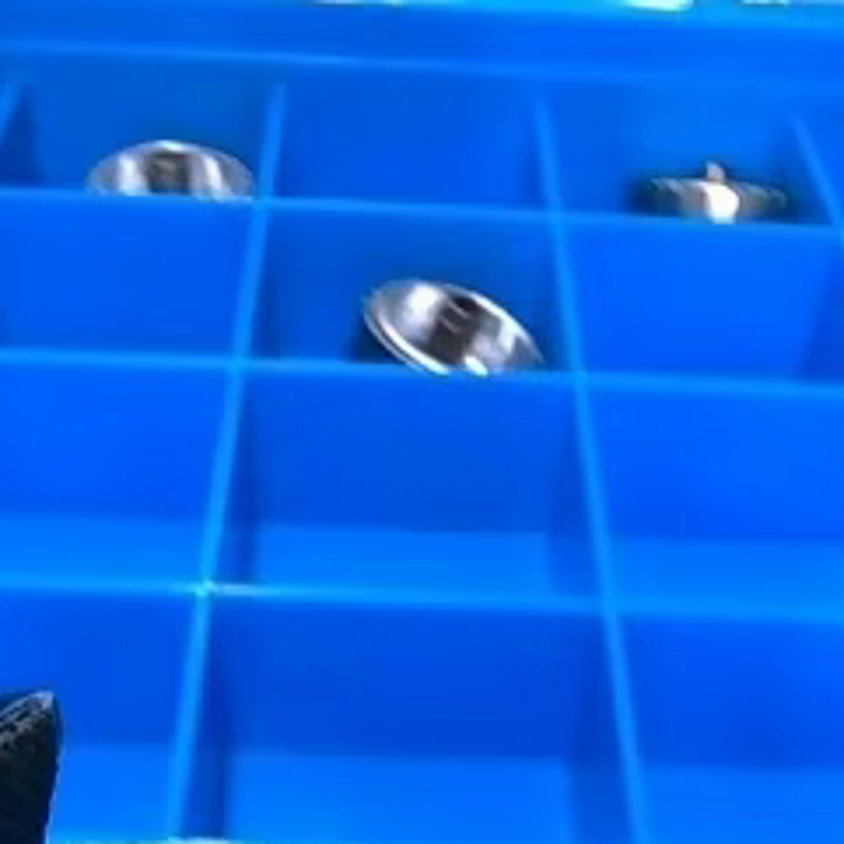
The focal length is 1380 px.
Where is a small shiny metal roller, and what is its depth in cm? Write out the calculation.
Pixel: (443, 327)
Edges: (365, 327), (523, 327)
Size in pixels = 523 − 365 = 158 px
Physical size ≈ 2.8 cm
Distance = focal length × physical size / size in pixels = 1380 × 2.8 / 158 = 24.5 cm
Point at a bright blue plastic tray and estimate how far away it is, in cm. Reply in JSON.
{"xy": [537, 796], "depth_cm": 20.3}
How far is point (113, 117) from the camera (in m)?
0.29
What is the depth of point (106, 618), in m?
0.19
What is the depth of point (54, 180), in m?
0.29
